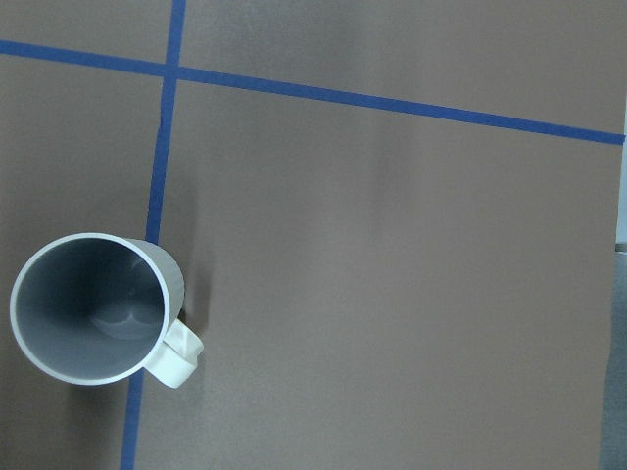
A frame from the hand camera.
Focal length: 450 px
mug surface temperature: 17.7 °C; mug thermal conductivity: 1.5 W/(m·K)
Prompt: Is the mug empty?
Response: Yes, it looks empty.

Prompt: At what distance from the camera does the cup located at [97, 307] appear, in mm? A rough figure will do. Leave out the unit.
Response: 330

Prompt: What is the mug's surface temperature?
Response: 17.7 °C

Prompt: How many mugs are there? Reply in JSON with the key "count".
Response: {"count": 1}

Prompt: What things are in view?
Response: A mug with a handle sits on a grey-brown surface marked with blue lines.

